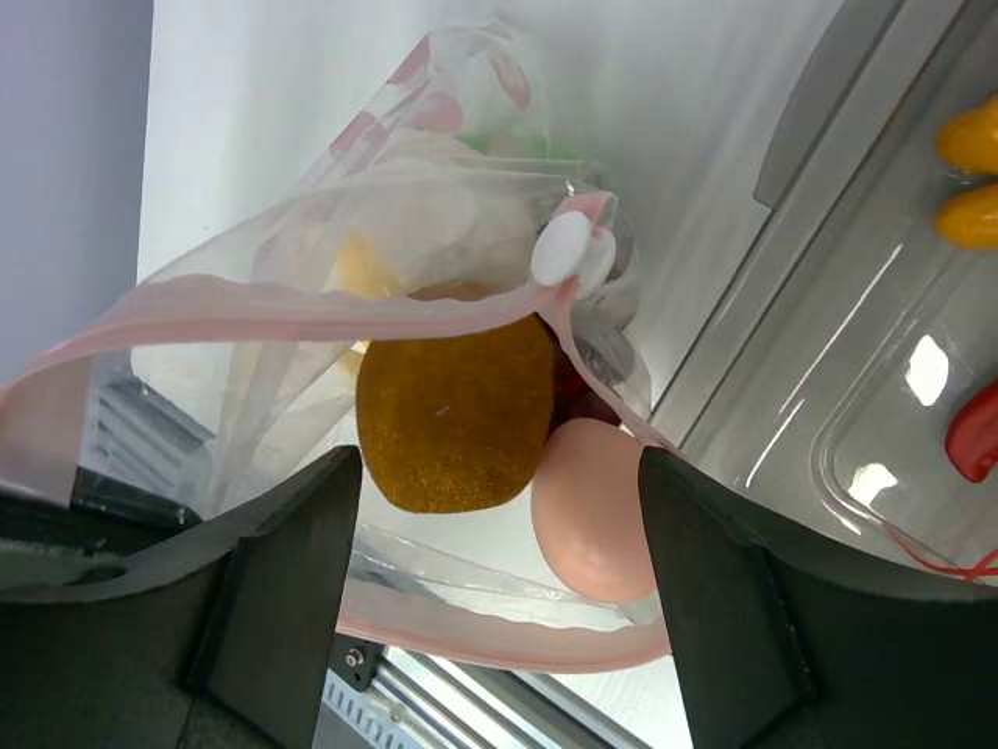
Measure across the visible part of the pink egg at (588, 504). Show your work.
Physical size ≈ 5.4 cm
Edges: (580, 418), (599, 600)
Apparent size = √((599 − 580)² + (600 − 418)²) = 183 px
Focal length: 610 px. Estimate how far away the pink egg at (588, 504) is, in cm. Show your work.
Depth = focal length × physical size ÷ apparent size = 610 × 5.4 ÷ 183 = 18.0 cm
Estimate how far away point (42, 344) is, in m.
0.568
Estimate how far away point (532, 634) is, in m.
0.196
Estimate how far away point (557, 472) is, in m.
0.184
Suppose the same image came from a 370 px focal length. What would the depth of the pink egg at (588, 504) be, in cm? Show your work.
Depth = focal length × physical size ÷ apparent size = 370 × 5.4 ÷ 183 = 10.9 cm
